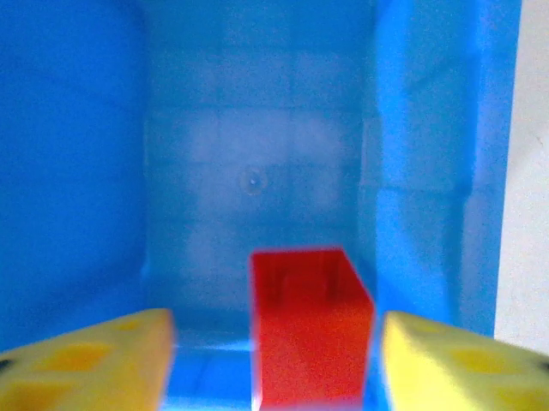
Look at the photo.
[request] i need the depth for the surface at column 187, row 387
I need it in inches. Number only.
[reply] 6.3
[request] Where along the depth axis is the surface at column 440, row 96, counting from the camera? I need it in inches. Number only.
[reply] 4.1
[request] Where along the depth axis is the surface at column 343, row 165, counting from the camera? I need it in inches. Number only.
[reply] 7.5
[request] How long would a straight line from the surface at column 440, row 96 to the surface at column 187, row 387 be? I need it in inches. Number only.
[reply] 6.4
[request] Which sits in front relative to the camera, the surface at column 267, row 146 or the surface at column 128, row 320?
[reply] surface at column 128, row 320
